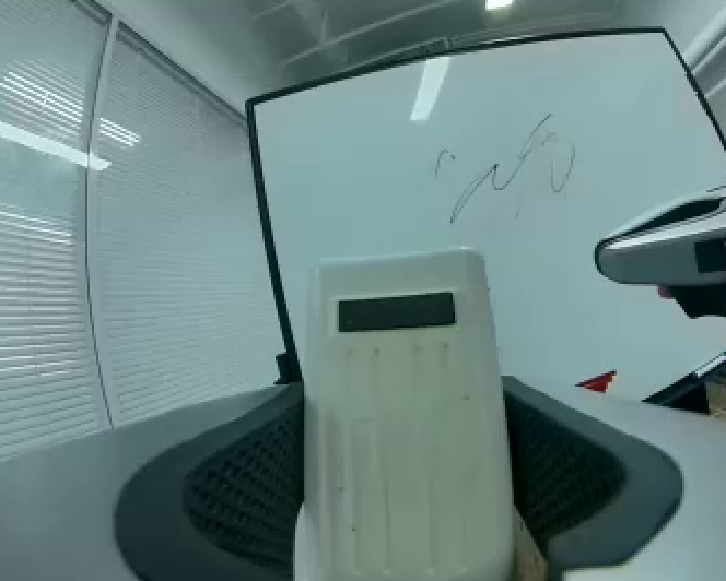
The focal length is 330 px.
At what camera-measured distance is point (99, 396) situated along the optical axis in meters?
0.858

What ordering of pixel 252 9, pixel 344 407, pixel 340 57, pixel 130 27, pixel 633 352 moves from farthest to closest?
pixel 340 57
pixel 252 9
pixel 130 27
pixel 633 352
pixel 344 407

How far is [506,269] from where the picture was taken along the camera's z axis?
618 millimetres

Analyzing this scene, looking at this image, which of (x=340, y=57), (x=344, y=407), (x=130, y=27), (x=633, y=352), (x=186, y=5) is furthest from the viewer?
(x=340, y=57)

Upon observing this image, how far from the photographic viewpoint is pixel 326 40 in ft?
8.453

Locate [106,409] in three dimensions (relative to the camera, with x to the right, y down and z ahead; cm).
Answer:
(-76.5, 38.1, 86.3)

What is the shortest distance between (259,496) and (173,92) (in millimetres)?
1799

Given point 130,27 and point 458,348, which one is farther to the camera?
point 130,27

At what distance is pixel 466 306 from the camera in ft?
0.316

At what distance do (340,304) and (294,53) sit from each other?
11.353ft

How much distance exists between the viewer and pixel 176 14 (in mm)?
1304

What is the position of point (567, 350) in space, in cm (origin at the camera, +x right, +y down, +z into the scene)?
(39.8, 13.1, 58.7)

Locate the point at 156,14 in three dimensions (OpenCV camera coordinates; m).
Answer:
(-1.093, -1.333, 1.168)

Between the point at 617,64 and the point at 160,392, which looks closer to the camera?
the point at 617,64

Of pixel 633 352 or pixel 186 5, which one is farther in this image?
pixel 186 5

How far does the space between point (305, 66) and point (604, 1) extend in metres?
3.338

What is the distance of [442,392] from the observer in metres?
0.089

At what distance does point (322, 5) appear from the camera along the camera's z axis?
2160 millimetres

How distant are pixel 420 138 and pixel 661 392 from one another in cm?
77.5

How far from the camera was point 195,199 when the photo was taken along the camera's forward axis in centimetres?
141.1

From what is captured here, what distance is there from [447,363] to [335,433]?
1.41 inches

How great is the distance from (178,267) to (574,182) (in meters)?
1.394

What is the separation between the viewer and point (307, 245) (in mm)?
700
